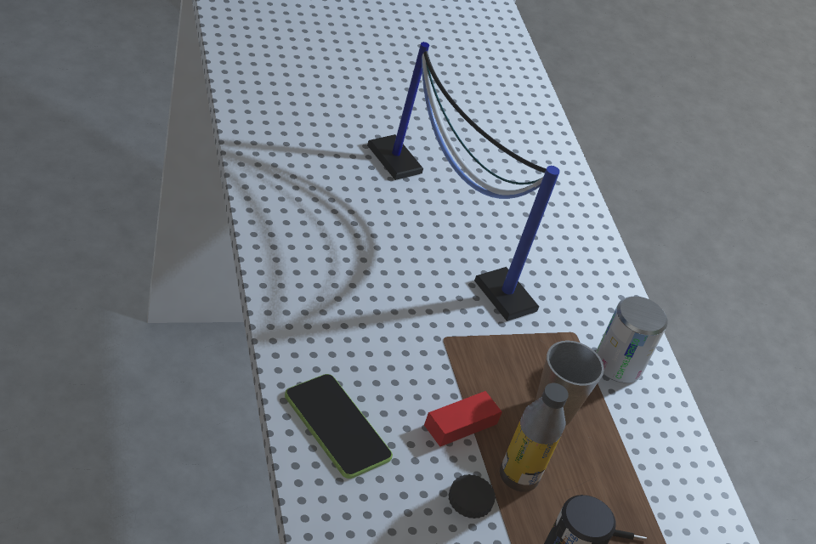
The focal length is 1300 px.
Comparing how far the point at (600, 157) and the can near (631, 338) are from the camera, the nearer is the can near (631, 338).
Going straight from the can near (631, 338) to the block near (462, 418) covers 0.9 feet.
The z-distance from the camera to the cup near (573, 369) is 5.8 feet.
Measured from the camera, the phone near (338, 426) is 5.5 feet away.
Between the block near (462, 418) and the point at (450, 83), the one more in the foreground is the block near (462, 418).
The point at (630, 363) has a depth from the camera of 6.0 feet.
